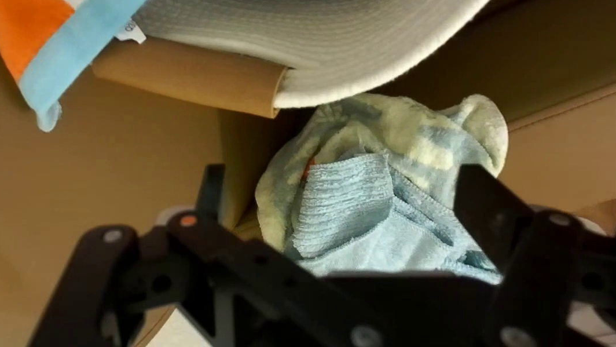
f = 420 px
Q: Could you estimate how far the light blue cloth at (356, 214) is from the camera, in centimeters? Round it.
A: Estimated at 35 centimeters.
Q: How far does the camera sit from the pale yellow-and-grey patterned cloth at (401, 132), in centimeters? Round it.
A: Around 34 centimeters.
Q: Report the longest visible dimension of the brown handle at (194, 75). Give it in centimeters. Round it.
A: 11 centimeters or so.
